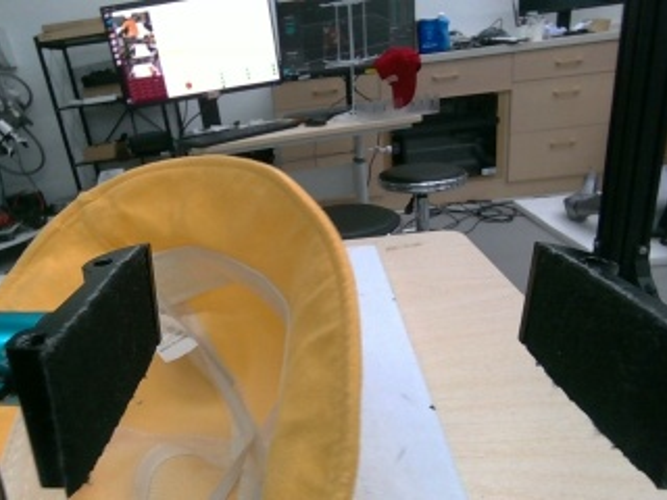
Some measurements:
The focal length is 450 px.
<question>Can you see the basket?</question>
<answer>no</answer>
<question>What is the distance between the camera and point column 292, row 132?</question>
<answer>157.3 centimetres</answer>
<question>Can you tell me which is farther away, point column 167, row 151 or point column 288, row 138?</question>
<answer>point column 167, row 151</answer>
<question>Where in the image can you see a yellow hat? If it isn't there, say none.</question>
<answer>column 317, row 313</answer>
